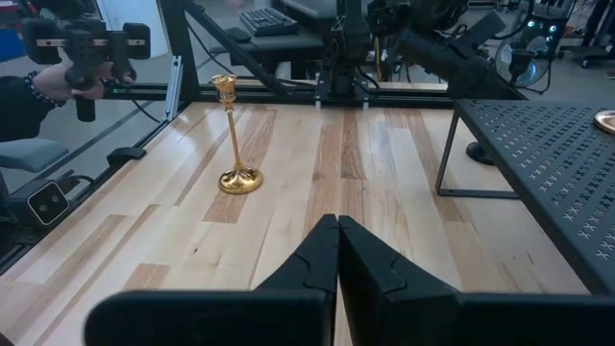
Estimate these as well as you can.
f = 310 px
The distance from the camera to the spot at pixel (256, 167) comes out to 49.8 cm.
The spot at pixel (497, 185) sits 45.6 cm from the camera.
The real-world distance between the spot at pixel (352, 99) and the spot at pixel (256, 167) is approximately 30.4 cm.
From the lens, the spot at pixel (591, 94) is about 284.4 cm away.
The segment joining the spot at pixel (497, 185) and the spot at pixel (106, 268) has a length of 51.8 cm.
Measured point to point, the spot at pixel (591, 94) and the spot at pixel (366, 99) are 333.6 cm apart.
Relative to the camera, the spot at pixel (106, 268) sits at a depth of 33.6 cm.
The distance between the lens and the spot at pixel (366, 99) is 68.4 cm.
